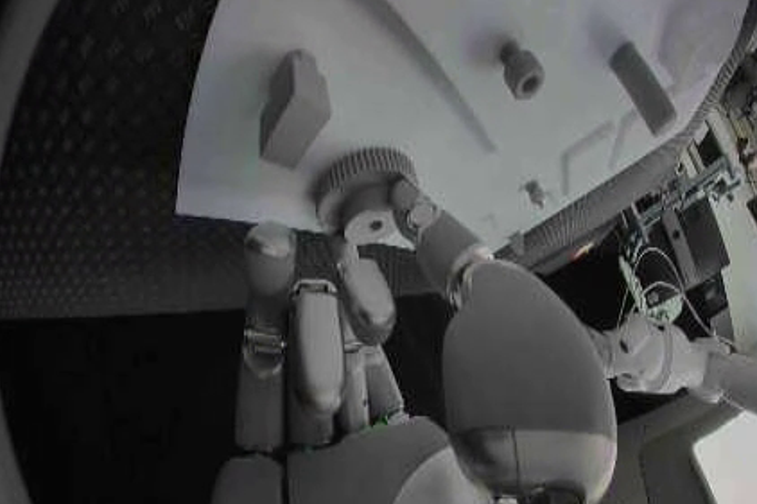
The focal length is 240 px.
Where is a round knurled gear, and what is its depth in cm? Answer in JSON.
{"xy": [359, 182], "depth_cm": 11.2}
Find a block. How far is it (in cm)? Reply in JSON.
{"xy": [293, 103], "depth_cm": 4.9}
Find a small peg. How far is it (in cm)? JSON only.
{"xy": [521, 70], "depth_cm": 6.2}
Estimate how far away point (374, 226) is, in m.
0.134
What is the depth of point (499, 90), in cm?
9.6
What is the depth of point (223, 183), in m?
0.089
